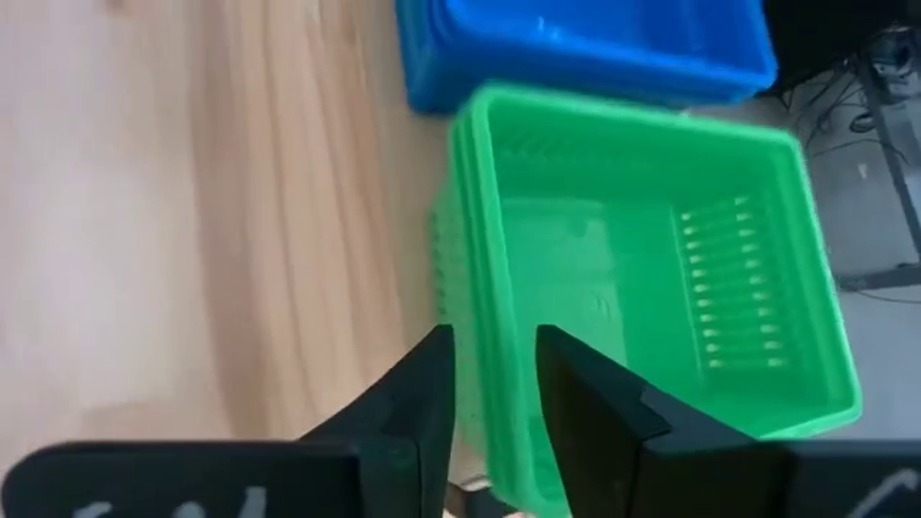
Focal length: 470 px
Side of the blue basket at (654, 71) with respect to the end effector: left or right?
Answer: right
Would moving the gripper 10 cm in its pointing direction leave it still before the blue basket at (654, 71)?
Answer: nope
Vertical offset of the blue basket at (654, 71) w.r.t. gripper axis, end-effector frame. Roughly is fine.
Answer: 6 cm up
